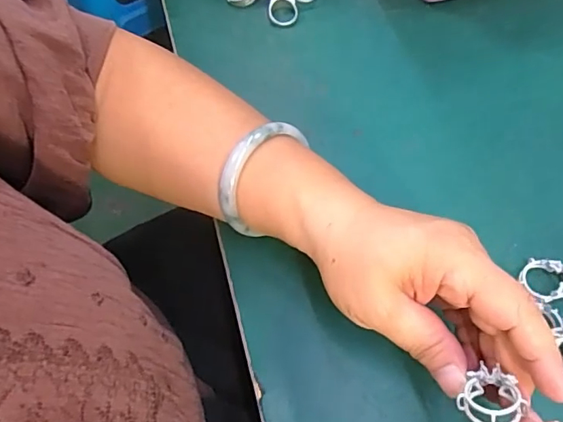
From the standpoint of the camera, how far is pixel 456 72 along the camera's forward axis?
0.347 m

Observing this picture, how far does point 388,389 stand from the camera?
265mm

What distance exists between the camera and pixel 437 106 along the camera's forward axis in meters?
0.338

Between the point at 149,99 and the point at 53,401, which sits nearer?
the point at 53,401

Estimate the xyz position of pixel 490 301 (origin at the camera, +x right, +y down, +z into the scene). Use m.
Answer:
(0.089, 0.038, 0.198)

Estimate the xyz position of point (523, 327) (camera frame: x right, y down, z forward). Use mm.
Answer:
(101, 48, 193)

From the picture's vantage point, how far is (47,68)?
0.255 m

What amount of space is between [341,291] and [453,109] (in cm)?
18.3

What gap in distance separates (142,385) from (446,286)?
144 millimetres

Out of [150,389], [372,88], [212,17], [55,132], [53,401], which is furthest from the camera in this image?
[212,17]

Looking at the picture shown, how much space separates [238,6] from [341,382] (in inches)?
11.73

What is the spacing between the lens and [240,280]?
11.71 inches

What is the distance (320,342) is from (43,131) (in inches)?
7.33

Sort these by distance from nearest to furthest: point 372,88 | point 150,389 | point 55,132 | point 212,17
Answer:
1. point 150,389
2. point 55,132
3. point 372,88
4. point 212,17

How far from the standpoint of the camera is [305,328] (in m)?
0.283

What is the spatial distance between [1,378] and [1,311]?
0.023 metres

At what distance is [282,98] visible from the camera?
350mm

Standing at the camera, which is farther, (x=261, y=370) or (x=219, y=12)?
(x=219, y=12)

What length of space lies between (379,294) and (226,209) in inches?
3.85

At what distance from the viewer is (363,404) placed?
262mm

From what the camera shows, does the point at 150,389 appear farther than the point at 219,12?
No

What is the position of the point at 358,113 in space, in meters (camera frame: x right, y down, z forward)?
(0.056, -0.071, 0.341)

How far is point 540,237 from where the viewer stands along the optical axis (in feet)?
0.942
